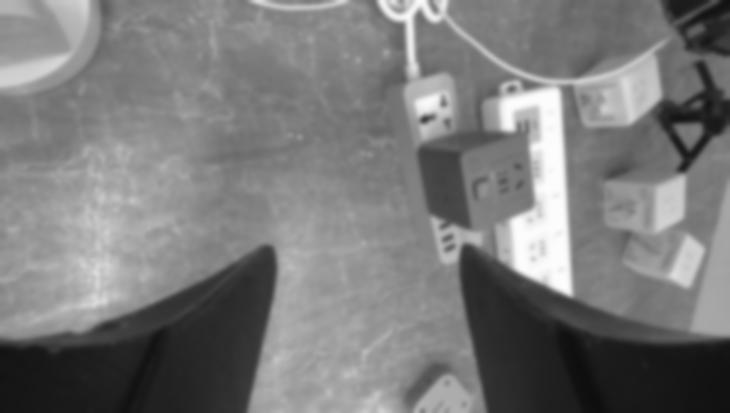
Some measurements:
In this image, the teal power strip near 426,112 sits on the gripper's right.
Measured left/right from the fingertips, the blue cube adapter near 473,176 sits 7.1 cm to the right.
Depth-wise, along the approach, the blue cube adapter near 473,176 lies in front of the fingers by 9.3 cm.
